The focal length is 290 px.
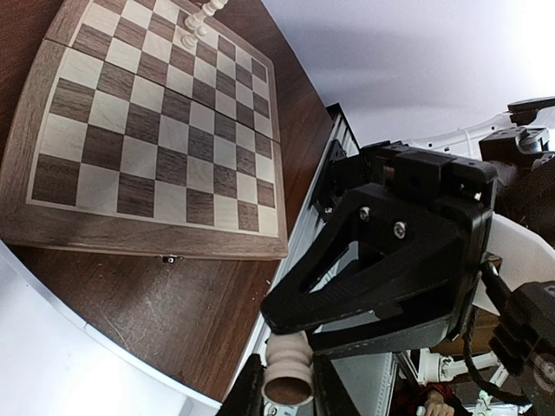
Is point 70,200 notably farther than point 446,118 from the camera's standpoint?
No

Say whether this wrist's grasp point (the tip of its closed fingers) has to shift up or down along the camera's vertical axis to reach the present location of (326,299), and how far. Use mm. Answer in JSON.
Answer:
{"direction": "up", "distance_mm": 24}

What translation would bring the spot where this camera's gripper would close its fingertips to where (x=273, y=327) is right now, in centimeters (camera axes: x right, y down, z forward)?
(-0.5, -1.5, 0.3)

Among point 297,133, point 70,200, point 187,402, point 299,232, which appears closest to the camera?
point 70,200

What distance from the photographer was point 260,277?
32.4 centimetres

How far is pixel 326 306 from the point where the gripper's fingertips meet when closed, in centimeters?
2.6

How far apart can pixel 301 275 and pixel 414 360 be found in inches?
37.87

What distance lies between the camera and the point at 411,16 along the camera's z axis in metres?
0.446

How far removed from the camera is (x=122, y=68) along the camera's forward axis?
0.190 m

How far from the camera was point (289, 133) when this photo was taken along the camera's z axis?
44.0 cm

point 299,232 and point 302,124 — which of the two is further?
point 302,124

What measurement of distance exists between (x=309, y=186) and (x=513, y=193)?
13.23 inches

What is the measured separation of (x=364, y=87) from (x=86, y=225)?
1.982 ft

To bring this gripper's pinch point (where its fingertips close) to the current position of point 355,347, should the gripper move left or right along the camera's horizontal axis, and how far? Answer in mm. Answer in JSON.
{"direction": "right", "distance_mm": 28}

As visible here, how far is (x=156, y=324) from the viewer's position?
0.207 metres

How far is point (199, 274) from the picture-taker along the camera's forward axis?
0.256 metres

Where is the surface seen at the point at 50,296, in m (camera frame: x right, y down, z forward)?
(-0.125, 0.043, 0.117)

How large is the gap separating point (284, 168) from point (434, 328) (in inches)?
12.79

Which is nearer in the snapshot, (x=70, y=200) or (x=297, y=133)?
(x=70, y=200)

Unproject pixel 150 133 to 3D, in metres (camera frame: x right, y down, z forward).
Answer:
(-0.108, -0.067, 0.209)

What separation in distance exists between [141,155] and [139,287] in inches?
4.00

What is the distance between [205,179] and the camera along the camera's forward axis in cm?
25.1

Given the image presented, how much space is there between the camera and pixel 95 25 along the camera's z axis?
0.551 ft

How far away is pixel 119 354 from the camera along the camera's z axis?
142 millimetres

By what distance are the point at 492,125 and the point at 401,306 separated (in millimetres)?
401

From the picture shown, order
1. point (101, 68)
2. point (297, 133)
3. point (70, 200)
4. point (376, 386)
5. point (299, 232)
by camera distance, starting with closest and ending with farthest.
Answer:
point (70, 200), point (101, 68), point (299, 232), point (297, 133), point (376, 386)

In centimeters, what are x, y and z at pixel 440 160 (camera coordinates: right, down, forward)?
(6.8, -2.4, 11.4)
